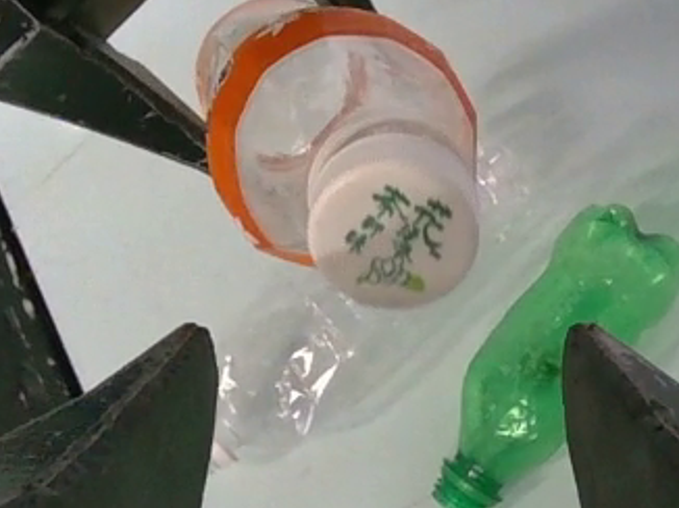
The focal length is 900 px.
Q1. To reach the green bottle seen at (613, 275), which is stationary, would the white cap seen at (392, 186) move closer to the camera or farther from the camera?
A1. Farther

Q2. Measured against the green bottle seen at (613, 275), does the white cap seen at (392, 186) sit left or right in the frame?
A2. Left

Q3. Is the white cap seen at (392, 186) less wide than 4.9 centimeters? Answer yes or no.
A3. Yes

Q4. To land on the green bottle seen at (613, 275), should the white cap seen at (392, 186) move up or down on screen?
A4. Down

